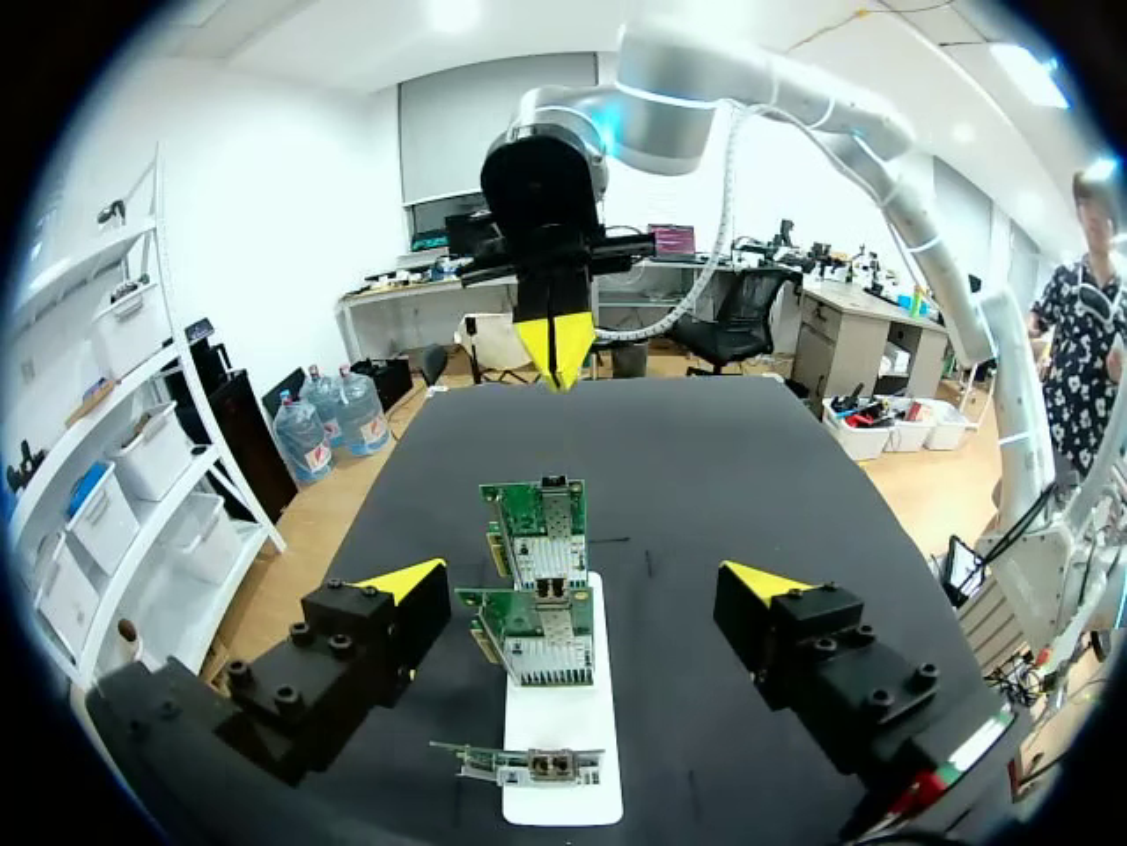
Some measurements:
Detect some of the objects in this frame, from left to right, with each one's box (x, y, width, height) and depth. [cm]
clear plastic water bottle: [273, 391, 58, 92]; 146.3 cm
grey desk: [299, 377, 680, 469]; 44.5 cm
clear plastic water bottle: [299, 365, 44, 83]; 165.9 cm
clear plastic water bottle: [338, 367, 51, 88]; 174.0 cm
black office chair: [421, 344, 28, 44]; 133.1 cm
green circuit board card: [481, 476, 107, 113]; 23.6 cm
black office chair: [667, 266, 134, 109]; 180.0 cm
grey desk: [792, 282, 155, 120]; 147.4 cm
white plastic bin: [822, 398, 69, 64]; 148.3 cm

